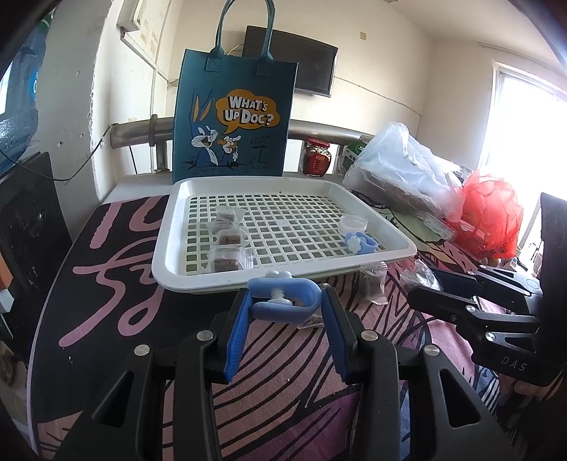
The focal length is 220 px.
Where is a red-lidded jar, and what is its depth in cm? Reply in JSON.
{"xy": [315, 157], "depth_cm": 55.9}
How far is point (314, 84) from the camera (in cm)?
134.9
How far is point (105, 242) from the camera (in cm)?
21.9
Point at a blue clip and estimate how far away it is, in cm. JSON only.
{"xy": [359, 244], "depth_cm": 25.9}
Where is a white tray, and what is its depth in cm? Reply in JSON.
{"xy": [292, 216], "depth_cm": 32.9}
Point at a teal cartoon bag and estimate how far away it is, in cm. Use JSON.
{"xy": [233, 107], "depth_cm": 39.5}
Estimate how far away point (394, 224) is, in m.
0.386
